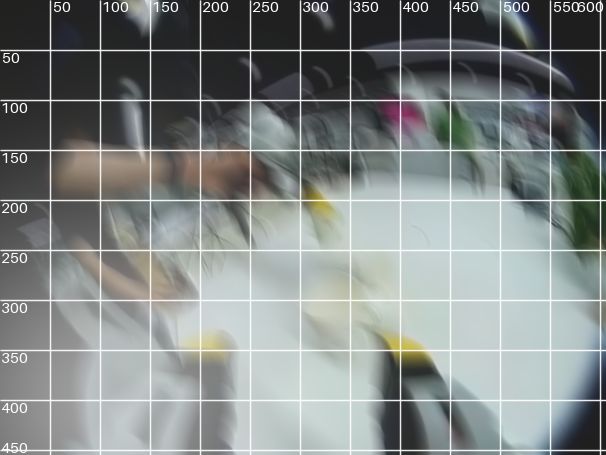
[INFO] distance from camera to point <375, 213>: 65.0 centimeters.
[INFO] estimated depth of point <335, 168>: 450.0 centimeters.
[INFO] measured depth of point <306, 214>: 78.5 centimeters.
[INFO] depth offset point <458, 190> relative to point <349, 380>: 49.3 centimeters.
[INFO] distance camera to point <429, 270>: 34.9 centimeters.
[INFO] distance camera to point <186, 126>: 341.8 centimeters.
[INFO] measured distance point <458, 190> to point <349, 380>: 93.7 centimeters.
